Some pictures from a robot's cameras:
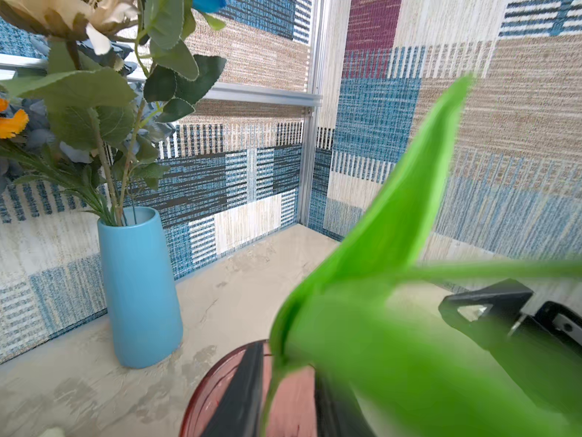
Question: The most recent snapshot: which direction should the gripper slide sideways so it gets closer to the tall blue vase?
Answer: left

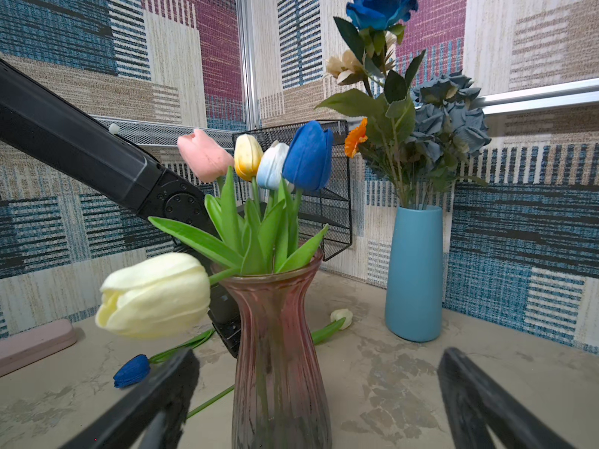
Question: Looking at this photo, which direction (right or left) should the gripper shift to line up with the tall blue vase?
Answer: right

